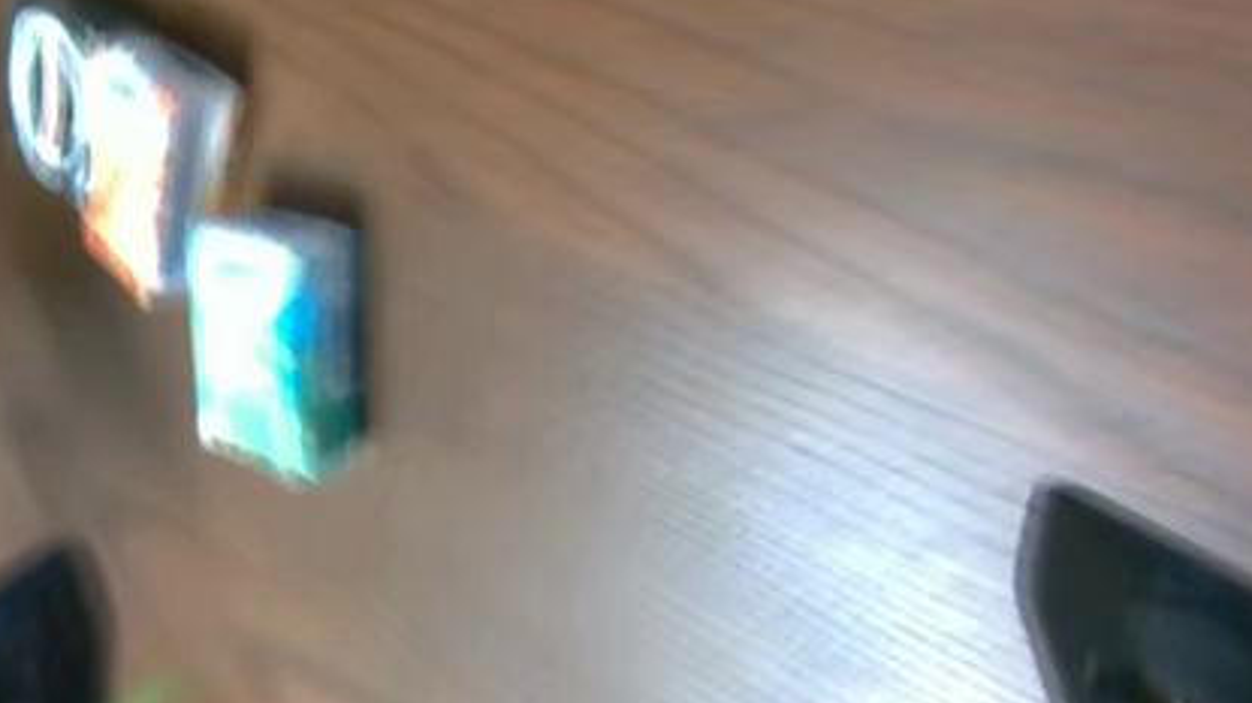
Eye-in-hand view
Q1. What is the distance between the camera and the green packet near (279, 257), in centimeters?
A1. 27.7

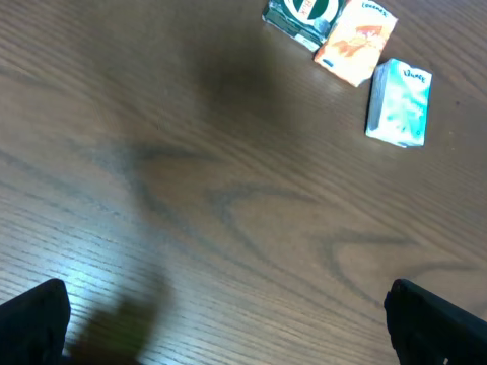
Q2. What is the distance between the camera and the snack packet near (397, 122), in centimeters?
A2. 30.7

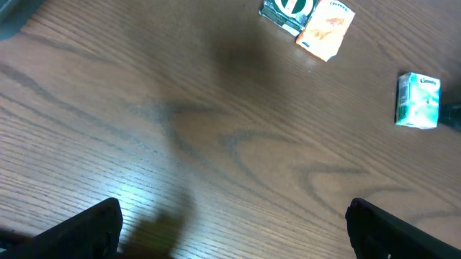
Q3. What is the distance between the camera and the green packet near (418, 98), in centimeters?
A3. 33.5

